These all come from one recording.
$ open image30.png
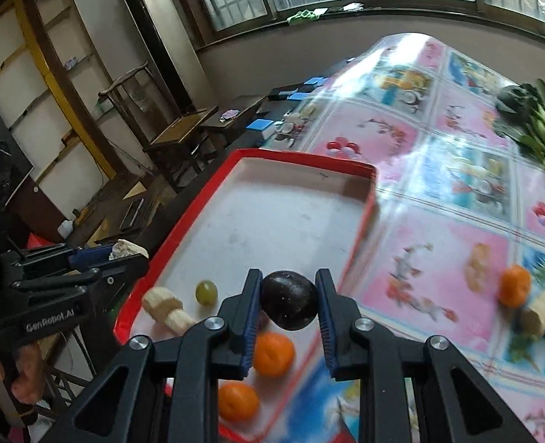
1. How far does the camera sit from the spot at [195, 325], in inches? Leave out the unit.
3.1
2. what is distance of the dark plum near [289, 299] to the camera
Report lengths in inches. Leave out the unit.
4.1
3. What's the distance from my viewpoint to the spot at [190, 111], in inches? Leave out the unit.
66.3
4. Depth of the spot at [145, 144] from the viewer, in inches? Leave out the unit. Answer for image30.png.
60.1
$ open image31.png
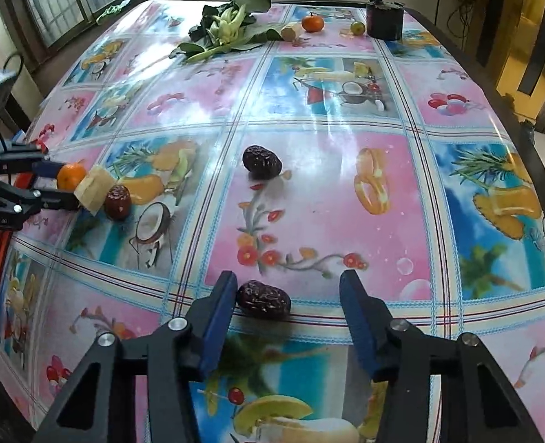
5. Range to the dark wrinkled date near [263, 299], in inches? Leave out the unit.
4.5
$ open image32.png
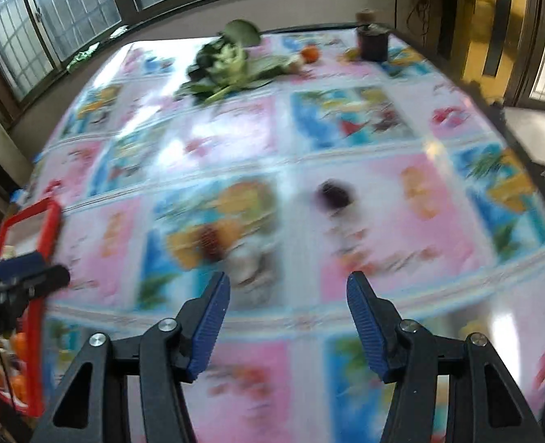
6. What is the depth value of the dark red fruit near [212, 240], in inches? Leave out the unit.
8.0
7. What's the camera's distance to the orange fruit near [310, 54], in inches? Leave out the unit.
13.5
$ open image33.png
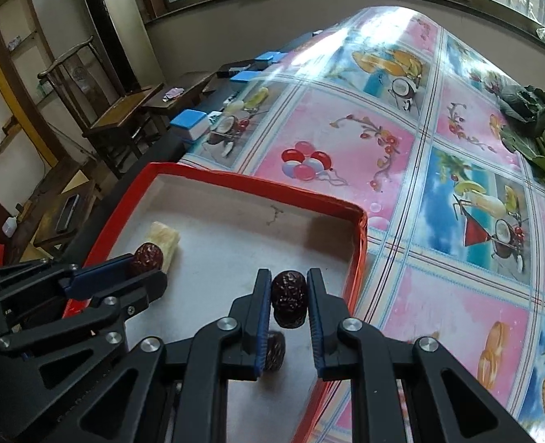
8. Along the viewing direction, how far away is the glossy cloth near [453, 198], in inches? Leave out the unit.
7.2
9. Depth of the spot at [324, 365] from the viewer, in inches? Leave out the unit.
2.6
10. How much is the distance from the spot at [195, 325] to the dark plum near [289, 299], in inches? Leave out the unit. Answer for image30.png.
1.7
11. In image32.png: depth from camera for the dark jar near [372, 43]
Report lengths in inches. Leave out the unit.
12.0
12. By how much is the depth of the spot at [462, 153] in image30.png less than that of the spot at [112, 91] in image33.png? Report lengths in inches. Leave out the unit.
38.8
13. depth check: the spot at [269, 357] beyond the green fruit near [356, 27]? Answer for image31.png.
No.
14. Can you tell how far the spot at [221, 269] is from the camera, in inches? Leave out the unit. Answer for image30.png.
10.6
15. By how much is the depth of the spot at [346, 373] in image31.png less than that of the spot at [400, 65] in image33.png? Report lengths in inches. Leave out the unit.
5.6
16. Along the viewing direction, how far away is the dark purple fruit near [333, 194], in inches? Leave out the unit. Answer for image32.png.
7.4
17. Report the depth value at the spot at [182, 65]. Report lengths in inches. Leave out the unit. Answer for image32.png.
16.5
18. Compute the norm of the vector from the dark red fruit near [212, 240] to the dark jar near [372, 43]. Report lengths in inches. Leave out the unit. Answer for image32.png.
14.9
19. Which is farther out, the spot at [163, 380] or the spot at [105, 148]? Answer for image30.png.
spot at [105, 148]
